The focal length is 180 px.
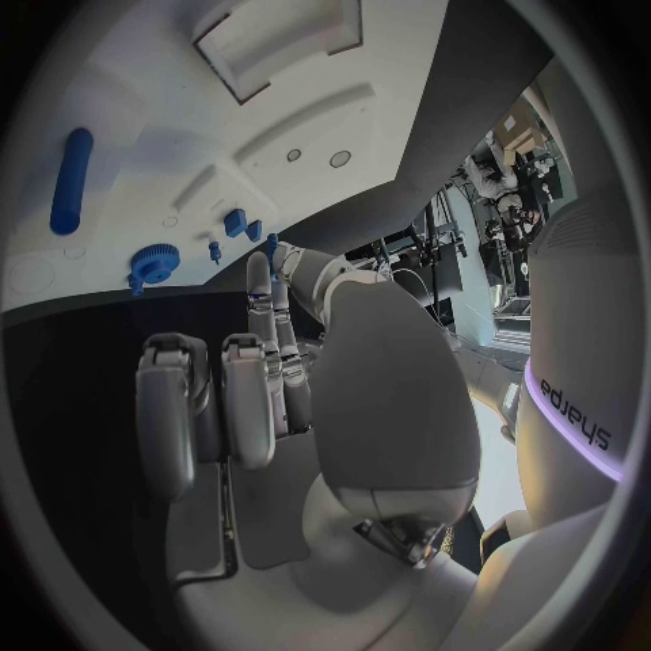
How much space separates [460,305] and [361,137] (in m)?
3.38

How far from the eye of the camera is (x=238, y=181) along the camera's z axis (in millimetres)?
131

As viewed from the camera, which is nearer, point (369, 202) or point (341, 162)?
point (341, 162)

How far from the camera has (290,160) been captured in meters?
0.13

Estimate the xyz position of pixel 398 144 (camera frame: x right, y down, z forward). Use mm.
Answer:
(86, -160, 153)

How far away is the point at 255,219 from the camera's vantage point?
19.7cm

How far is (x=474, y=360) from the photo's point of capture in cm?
36.4

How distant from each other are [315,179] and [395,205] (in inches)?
10.10

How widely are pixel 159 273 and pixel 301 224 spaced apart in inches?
8.62

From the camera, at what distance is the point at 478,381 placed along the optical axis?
34.4 centimetres

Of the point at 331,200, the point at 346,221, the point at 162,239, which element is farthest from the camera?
the point at 346,221

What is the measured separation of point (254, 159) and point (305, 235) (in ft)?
0.75

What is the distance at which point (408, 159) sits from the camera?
7.61 inches

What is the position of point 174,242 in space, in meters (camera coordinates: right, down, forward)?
(-0.166, -0.075, 0.159)

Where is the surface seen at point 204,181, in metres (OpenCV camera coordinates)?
(-0.095, -0.094, 0.112)

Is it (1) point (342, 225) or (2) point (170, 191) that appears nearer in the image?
(2) point (170, 191)

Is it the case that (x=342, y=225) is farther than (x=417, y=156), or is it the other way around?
(x=342, y=225)

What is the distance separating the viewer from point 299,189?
179 mm

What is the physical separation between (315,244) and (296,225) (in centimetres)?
13.7

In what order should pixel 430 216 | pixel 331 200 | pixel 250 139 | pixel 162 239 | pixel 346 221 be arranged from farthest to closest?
pixel 430 216 → pixel 346 221 → pixel 331 200 → pixel 162 239 → pixel 250 139

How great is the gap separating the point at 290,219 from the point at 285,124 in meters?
0.14

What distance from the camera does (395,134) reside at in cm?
13.8

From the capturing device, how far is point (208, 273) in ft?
0.92
